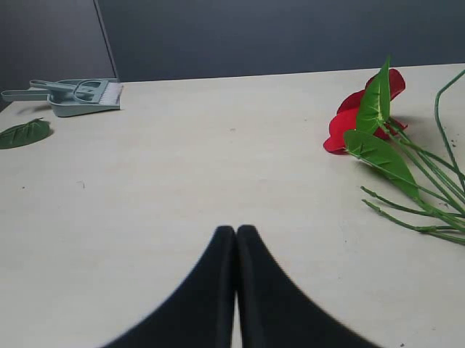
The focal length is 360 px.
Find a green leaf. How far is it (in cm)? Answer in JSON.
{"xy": [34, 130], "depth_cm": 50.4}
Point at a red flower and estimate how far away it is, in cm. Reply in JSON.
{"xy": [343, 122], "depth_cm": 44.0}
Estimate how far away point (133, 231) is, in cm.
34.9
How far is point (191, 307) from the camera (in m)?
0.071
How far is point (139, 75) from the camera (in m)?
0.853
